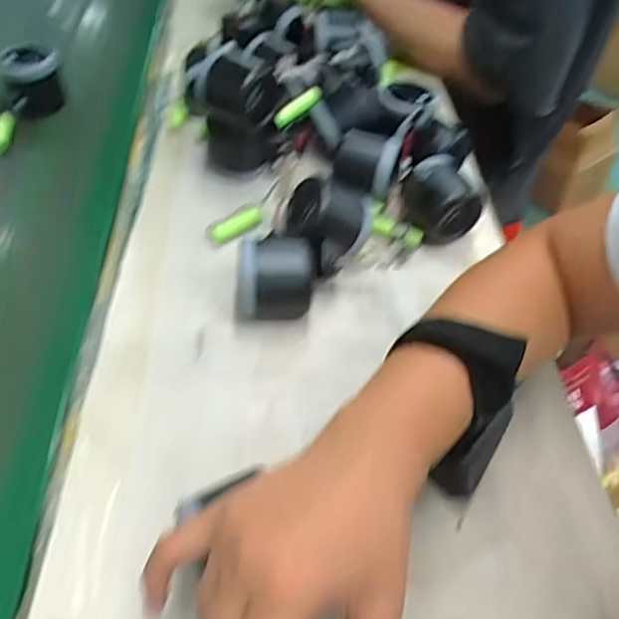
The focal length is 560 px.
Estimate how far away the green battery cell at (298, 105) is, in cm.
53.1
